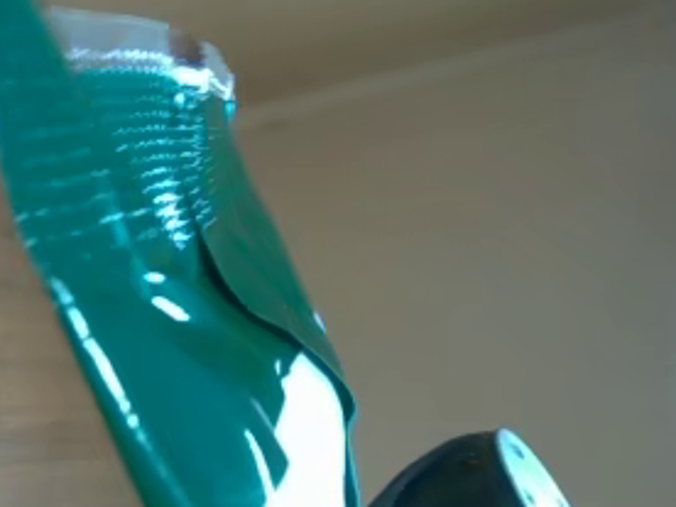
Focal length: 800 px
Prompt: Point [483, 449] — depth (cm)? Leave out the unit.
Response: 25.2

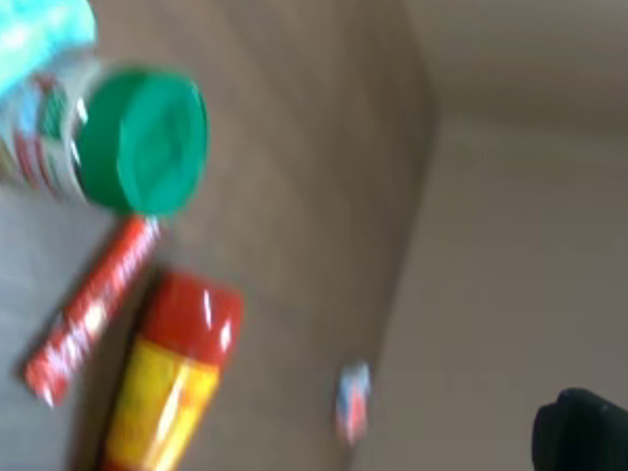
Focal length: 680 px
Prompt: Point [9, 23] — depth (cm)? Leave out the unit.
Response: 25.6

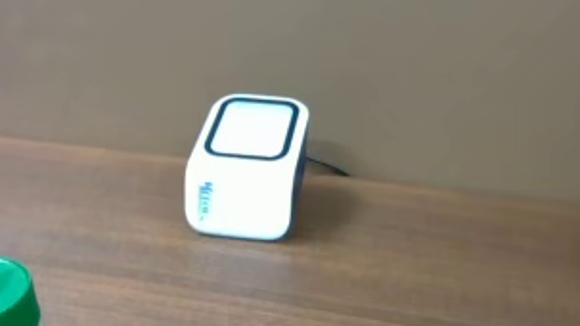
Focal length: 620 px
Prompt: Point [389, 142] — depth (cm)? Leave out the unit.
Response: 62.6

